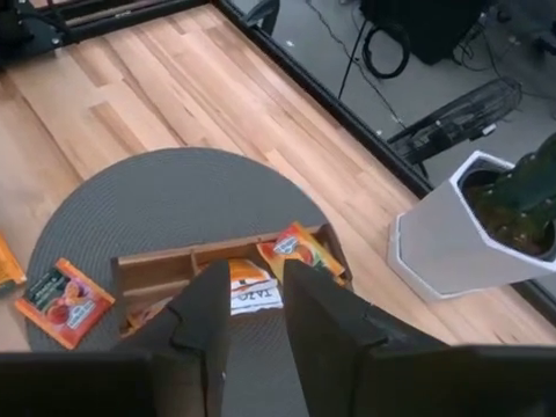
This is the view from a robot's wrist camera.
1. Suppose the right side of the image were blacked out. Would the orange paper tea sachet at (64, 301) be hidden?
no
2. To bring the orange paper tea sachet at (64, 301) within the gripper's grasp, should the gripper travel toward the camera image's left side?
yes
